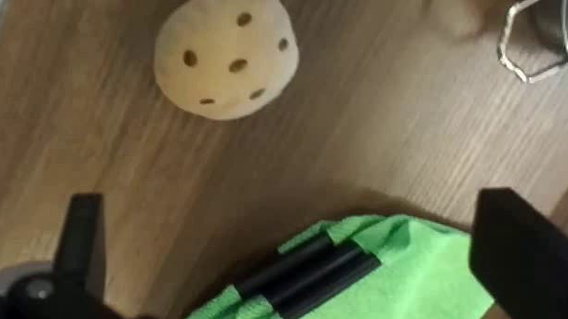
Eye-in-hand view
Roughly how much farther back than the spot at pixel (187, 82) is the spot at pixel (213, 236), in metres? ~0.063 metres
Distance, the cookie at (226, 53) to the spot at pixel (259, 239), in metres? ~0.112 metres
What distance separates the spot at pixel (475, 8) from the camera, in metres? ~0.307 metres
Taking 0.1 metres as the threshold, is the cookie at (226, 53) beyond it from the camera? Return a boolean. true
